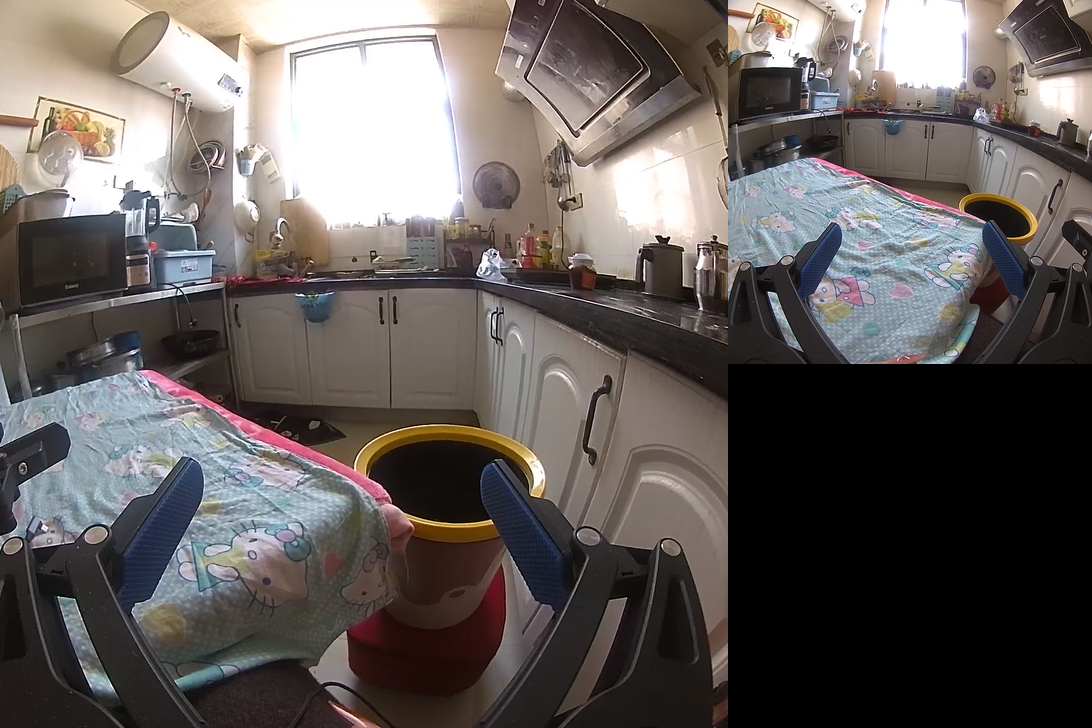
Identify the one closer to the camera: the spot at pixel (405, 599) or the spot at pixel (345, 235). the spot at pixel (405, 599)
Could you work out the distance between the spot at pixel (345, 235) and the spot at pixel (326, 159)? 0.59m
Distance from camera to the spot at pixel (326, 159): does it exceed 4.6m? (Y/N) N
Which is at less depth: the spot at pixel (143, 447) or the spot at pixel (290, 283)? the spot at pixel (143, 447)
